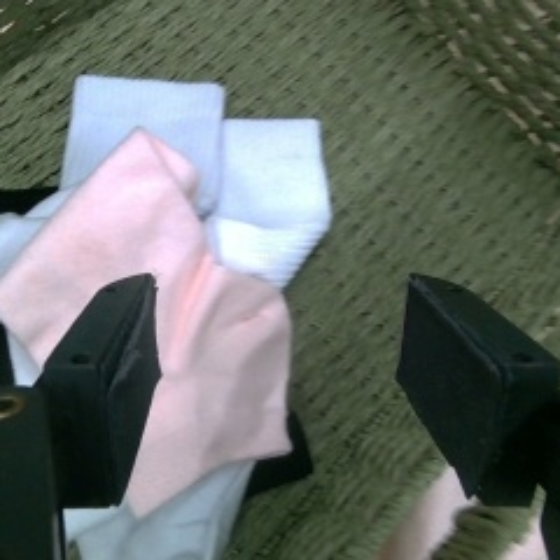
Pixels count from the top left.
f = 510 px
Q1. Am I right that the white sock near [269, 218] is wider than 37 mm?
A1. Yes

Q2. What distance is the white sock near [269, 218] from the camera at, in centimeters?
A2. 23.1

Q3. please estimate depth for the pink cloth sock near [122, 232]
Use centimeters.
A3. 18.0

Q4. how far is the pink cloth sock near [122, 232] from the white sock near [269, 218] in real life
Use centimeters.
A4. 7.6

